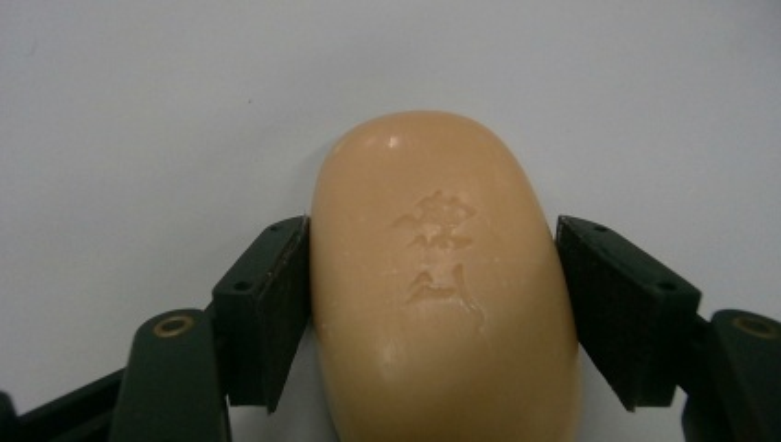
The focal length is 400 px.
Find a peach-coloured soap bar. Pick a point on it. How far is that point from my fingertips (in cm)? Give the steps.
Where the fingertips would meet: at (424, 247), depth ≈ 11.4 cm
Peach-coloured soap bar: at (442, 315), depth ≈ 7.1 cm
Forward = object depth - fingertip depth = 7.1 - 11.4 = -4.3 cm
Right of the fingertips ≈ 0.0 cm
Down from the fingertips ≈ 0.9 cm
Distance = √(forward² + right² + down²) = √((-4.3)² + 0.0² + 0.9²) = 4.4 cm
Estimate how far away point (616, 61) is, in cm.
14.3
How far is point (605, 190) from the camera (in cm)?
12.3
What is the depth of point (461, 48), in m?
0.14
